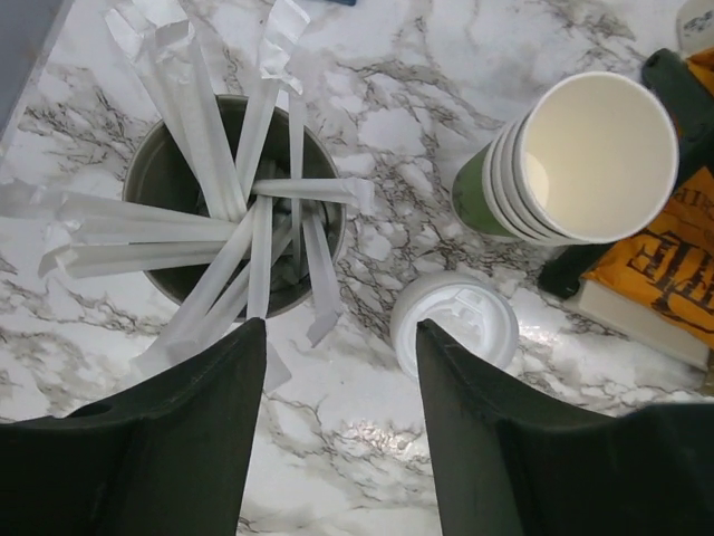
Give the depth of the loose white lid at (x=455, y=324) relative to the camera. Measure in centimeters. 33.2 cm
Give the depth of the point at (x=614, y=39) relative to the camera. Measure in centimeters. 39.4 cm
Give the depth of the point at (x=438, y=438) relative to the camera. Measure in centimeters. 11.0 cm
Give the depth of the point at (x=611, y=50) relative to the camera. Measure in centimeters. 39.4 cm
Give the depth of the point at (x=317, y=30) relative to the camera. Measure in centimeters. 35.7 cm
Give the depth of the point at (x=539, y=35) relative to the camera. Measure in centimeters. 38.4 cm
